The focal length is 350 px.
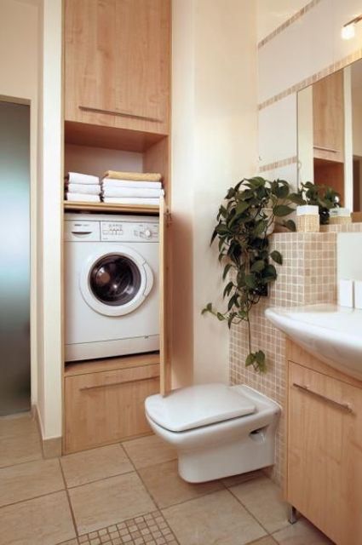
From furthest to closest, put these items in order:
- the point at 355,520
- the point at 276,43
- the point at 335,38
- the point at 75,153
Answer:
the point at 75,153 → the point at 276,43 → the point at 335,38 → the point at 355,520

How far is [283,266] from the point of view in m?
1.64

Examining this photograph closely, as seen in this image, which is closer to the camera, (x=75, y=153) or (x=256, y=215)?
(x=256, y=215)

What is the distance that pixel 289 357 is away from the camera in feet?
4.52

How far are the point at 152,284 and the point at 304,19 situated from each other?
5.18ft

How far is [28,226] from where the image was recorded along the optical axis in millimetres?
2406

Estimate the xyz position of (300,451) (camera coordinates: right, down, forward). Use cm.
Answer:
(45, 67, 133)

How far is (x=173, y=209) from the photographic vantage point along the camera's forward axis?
2.16m

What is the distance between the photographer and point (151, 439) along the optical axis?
2.06m

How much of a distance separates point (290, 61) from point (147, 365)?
1.82 metres

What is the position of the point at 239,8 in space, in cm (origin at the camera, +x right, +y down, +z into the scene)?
(34, -151, 203)

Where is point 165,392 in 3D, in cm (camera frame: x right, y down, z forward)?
(-7, 58, 173)

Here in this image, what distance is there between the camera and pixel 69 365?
6.53 feet

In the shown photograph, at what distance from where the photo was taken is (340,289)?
1.54 metres

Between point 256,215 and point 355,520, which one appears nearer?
point 355,520

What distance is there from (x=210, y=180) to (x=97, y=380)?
49.9 inches

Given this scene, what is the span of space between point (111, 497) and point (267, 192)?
159 centimetres

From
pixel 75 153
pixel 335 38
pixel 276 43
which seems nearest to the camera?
pixel 335 38

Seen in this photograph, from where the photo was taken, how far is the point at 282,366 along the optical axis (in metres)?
1.66

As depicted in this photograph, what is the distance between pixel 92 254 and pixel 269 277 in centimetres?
96

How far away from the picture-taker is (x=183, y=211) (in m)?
2.02

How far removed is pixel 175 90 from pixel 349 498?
2125 mm
